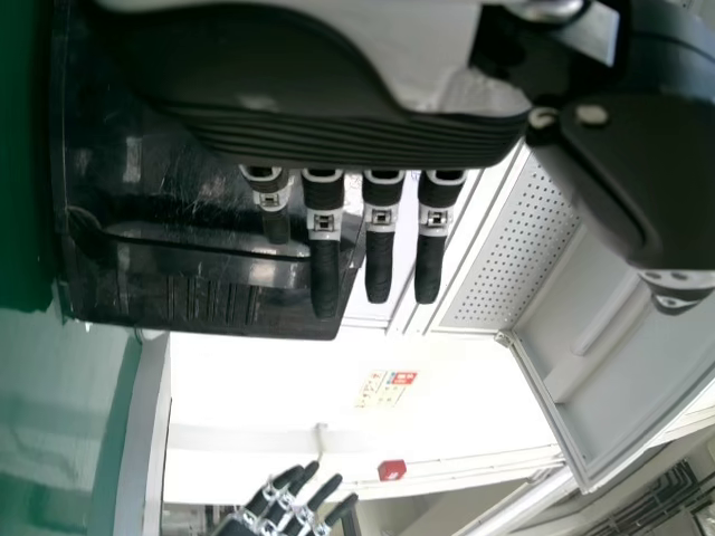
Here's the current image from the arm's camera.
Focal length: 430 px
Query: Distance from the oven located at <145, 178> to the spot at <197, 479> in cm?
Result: around 134.2 centimetres
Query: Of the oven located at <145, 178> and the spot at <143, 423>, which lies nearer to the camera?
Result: the oven located at <145, 178>
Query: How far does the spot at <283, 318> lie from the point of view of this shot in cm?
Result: around 36.7 centimetres
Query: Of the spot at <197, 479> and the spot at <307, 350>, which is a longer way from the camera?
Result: the spot at <197, 479>
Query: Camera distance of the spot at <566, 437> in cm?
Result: around 86.4 centimetres
